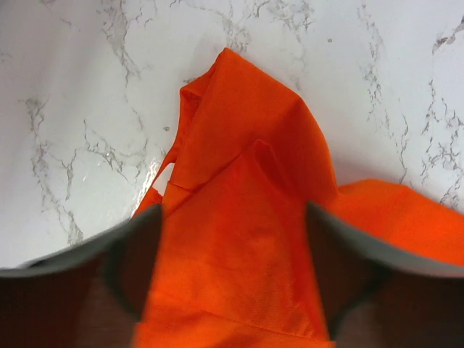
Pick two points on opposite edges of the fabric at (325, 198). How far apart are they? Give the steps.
Real size ~ 21.1 cm
Edges: (145, 198), (425, 198)
Size in the image = 425 - 145 = 280 px
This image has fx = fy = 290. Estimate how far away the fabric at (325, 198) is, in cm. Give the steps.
Distance from the camera = focal length * real size / size in the image = 290 * 21.1 / 280 = 21.9 cm
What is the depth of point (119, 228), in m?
0.109
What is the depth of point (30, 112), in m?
0.198
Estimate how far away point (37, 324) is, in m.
0.063
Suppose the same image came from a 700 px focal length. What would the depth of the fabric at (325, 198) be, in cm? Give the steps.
Distance from the camera = focal length * real size / size in the image = 700 * 21.1 / 280 = 52.8 cm
